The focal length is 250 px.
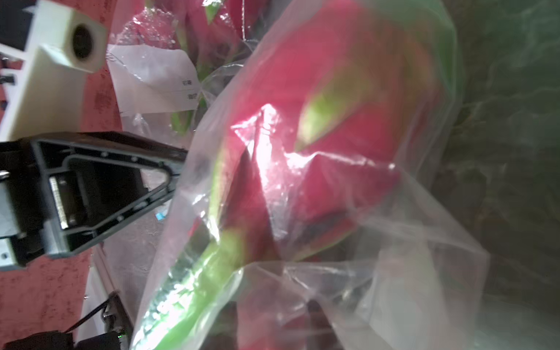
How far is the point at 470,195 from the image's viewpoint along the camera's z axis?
13.4 centimetres

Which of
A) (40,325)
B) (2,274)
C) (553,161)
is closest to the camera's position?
(553,161)

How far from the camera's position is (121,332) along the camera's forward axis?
15.59 inches

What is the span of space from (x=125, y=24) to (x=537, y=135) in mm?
318

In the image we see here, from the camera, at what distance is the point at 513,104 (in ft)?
0.415

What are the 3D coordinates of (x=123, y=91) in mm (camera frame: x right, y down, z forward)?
(-170, -85, 261)

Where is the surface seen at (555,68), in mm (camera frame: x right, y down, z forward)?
(126, -46, 118)

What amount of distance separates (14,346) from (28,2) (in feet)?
1.293

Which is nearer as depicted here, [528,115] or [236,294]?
[236,294]

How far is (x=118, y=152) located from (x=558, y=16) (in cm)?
23.0

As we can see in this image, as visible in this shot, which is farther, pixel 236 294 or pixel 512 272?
pixel 512 272

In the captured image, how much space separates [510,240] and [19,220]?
0.246m

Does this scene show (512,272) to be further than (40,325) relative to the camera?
No

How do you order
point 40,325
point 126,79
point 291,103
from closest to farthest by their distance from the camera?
point 291,103 → point 126,79 → point 40,325

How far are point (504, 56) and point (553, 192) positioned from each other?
66mm

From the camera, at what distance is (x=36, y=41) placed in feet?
0.447

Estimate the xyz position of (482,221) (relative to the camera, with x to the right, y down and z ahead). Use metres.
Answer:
(0.103, 0.022, 0.130)

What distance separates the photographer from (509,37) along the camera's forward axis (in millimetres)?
129

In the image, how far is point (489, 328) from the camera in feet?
0.408

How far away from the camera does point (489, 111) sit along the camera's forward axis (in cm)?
13.2

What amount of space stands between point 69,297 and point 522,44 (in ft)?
2.872

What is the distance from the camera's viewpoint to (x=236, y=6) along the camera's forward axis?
0.202 metres

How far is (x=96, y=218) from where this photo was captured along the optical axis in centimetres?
14.4
